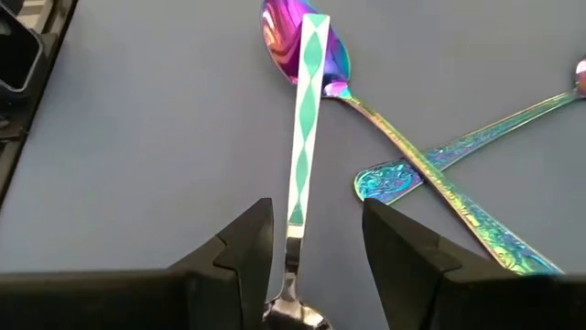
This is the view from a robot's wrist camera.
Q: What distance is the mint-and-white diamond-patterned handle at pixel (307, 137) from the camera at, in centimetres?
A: 14.0 cm
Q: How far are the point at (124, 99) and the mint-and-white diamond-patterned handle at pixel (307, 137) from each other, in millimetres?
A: 119 mm
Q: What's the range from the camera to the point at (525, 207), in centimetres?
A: 13.6 cm
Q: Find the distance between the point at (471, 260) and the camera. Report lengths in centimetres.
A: 6.1 cm
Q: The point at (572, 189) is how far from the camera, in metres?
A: 0.139 m
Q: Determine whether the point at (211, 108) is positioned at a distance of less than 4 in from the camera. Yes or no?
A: no
